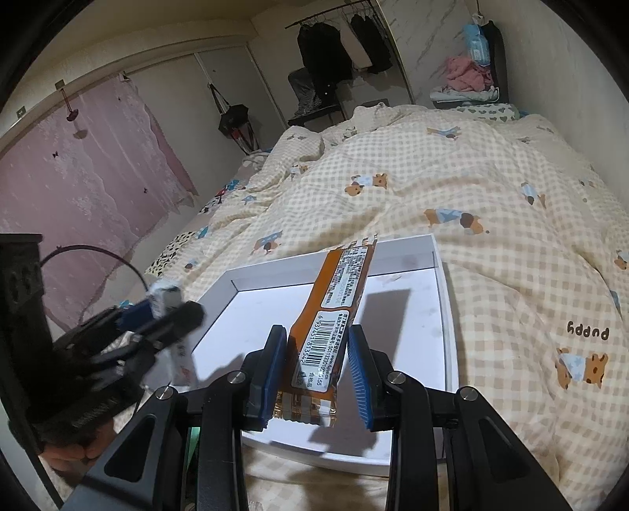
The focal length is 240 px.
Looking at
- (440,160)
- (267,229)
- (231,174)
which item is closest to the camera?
(440,160)

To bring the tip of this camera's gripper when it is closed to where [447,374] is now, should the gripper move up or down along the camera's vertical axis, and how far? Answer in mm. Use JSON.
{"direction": "down", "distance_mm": 25}

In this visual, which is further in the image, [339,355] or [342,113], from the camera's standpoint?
[342,113]

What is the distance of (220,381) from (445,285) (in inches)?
5.57

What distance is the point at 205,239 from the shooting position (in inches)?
25.89

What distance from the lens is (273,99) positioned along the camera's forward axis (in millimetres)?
2266

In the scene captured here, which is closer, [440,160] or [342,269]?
[342,269]

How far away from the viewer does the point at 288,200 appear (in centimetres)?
44.1

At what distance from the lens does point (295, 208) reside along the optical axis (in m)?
0.42

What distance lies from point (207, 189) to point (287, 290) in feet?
5.83

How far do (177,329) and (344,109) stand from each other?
2661 mm

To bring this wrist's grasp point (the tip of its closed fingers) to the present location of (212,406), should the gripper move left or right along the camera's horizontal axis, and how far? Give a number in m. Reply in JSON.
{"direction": "left", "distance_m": 0.034}

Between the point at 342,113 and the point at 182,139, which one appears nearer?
the point at 182,139

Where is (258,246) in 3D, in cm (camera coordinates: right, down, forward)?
(-9.6, -3.7, 39.0)

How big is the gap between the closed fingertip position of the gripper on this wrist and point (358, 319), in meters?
0.08

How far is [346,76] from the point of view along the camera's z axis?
70.24 inches

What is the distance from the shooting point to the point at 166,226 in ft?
4.63

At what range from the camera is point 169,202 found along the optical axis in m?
1.41

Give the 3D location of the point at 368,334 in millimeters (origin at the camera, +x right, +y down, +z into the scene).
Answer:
(40, 51, 183)

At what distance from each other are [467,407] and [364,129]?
0.95m

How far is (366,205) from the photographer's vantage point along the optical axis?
1.175 ft

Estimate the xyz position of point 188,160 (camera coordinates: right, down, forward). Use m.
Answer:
(-0.973, -0.821, 1.518)

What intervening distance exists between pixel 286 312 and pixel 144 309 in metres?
0.14

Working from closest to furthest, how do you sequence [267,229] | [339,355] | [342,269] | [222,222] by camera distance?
1. [339,355]
2. [342,269]
3. [267,229]
4. [222,222]

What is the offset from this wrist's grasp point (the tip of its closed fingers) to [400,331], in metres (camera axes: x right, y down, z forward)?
(0.061, 0.011, 0.042)

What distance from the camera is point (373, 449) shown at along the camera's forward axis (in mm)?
107

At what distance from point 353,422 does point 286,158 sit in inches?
32.04
